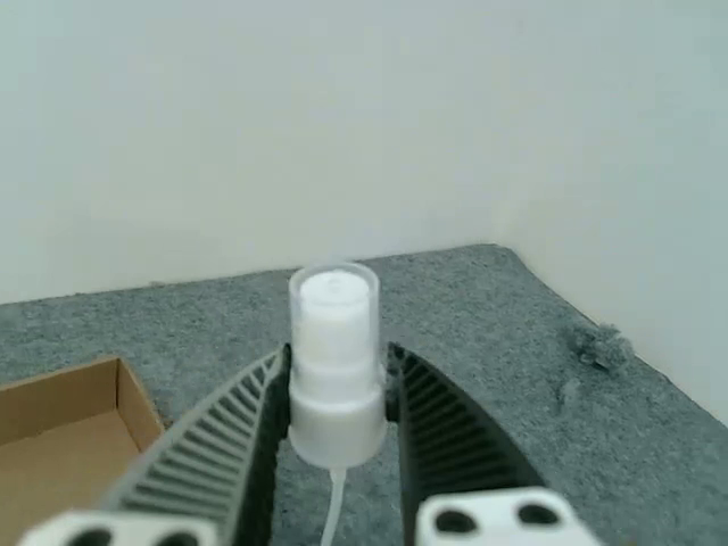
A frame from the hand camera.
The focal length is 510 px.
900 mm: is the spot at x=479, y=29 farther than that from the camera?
No

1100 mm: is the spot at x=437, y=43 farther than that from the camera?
No

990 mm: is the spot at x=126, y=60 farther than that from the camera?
No

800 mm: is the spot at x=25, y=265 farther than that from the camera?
No

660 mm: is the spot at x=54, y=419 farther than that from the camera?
No

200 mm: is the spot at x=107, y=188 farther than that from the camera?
Yes

